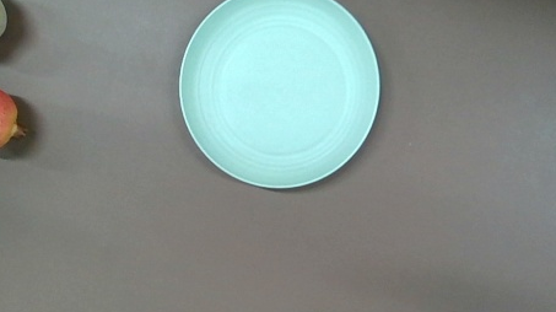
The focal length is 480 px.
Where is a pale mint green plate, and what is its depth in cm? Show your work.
Location: (281, 80)
Edges: (181, 86), (378, 86)
Apparent size = 378 − 181 = 197 px
True size ≈ 22.9 cm
Distance = focal length × true size / apparent size = 480 × 22.9 / 197 = 55.8 cm
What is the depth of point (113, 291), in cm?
59.3
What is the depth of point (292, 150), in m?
0.560
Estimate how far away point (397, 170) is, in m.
0.562
